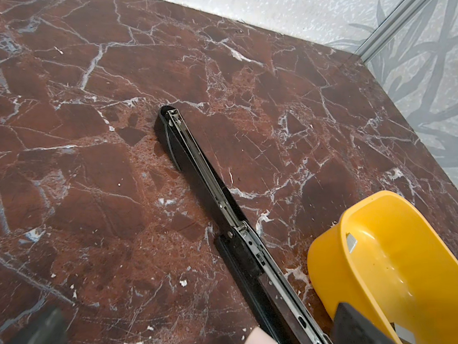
Centering the tool tip on the yellow tray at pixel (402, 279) calls for a sideways translation of 0.257 m to the right.
For the fingertips to be even with the yellow tray, the arm must advance 0.187 m.
